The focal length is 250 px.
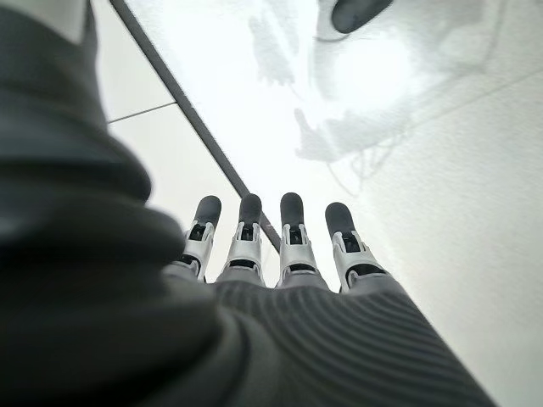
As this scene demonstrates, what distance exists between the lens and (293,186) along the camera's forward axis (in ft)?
1.950

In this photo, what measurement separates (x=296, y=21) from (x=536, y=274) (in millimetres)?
731

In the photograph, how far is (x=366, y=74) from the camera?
46.1 cm

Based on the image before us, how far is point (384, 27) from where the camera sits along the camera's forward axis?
0.422 m

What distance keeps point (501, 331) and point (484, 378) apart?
198mm

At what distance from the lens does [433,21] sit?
401mm

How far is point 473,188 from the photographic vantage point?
0.497 meters

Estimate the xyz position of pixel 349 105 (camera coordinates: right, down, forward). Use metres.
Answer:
(0.192, -0.196, 0.492)

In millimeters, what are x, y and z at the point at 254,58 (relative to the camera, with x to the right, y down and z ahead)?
(9, -289, 496)

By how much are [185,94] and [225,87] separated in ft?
0.293

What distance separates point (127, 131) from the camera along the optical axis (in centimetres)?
37.5

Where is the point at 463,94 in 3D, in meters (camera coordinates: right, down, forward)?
(0.372, -0.194, 0.435)

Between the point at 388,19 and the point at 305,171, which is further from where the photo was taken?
the point at 305,171

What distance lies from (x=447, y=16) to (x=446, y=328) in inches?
27.83

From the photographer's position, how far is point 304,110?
516 mm

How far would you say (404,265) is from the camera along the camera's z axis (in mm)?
610

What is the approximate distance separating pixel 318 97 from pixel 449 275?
20.09 inches

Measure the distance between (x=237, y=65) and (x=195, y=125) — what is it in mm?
146

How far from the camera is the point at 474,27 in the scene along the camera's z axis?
1.281 feet

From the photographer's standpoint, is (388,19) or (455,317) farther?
(455,317)
